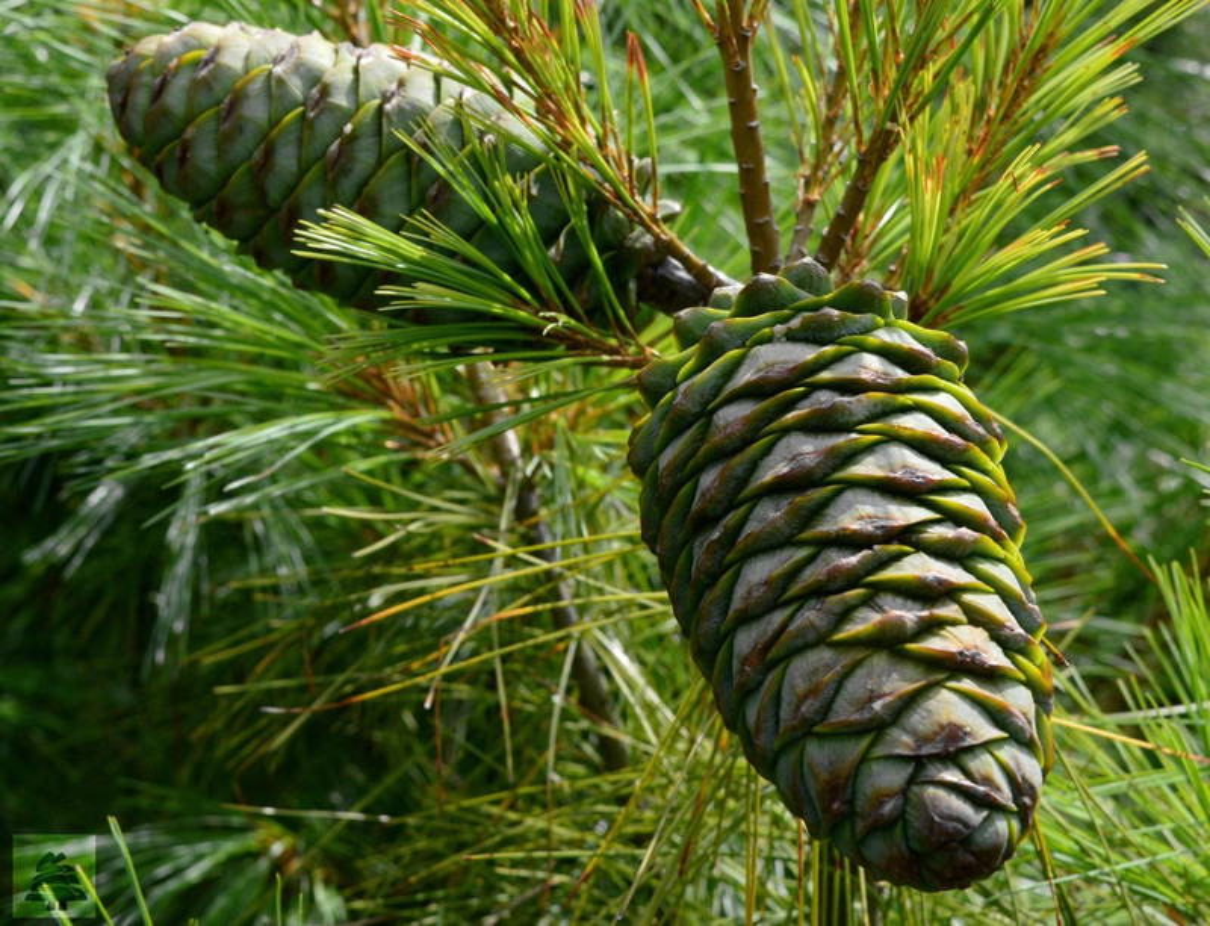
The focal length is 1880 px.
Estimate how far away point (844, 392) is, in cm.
35.5
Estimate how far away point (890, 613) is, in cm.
33.6
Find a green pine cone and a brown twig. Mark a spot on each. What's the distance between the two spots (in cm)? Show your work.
Green pine cone: at (852, 571), depth ~ 33.9 cm
Brown twig: at (548, 554), depth ~ 52.5 cm
Difference in the image plane ~ 6.1 cm
Depth difference = 52.5 - 33.9 = 18.6 cm
Total distance = sqrt(difference in the image plane**2 + depth difference**2) = sqrt(6.1**2 + 18.6**2) = 19.6 cm
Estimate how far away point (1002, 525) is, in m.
0.358
